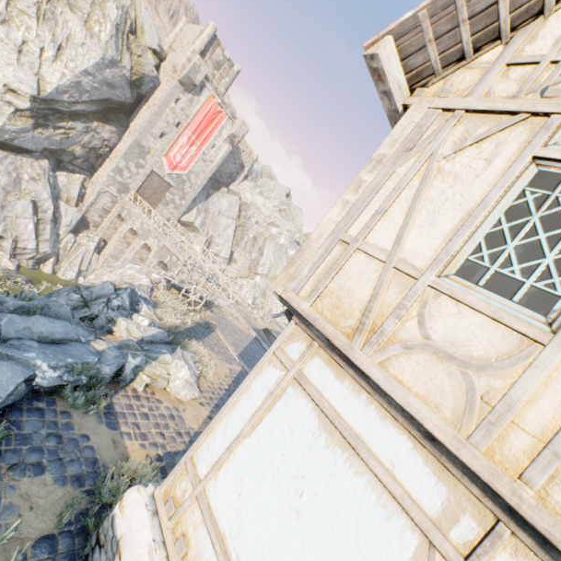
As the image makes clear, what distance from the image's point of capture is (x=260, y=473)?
308cm

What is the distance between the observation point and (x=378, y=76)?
12.3ft

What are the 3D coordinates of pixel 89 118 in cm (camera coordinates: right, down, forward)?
(-1621, -1375, 2490)

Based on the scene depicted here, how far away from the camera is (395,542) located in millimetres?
2227

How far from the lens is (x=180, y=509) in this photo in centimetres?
341

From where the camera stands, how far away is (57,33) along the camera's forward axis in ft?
67.7

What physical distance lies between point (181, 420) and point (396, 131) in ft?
23.6

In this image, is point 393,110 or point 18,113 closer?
point 393,110

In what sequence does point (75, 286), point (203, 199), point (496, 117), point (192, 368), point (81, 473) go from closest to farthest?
point (496, 117) → point (81, 473) → point (192, 368) → point (75, 286) → point (203, 199)

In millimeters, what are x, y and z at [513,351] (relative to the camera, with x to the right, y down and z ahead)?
(1687, 515, 2154)

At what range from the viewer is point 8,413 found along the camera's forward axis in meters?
4.42

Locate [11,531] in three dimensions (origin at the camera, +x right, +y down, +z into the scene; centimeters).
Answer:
(-301, 281, 324)

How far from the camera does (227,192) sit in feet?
131

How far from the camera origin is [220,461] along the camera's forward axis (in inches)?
133

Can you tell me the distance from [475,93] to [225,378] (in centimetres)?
991

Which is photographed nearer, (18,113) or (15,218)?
(18,113)

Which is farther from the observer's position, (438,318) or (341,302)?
(341,302)

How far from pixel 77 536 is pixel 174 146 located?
106 feet

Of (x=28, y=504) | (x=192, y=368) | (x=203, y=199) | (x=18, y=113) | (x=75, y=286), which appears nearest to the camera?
(x=28, y=504)

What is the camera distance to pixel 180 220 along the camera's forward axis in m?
35.7

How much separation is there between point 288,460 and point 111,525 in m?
2.59

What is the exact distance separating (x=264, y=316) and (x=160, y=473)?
18968 millimetres

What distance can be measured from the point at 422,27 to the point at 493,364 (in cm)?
369
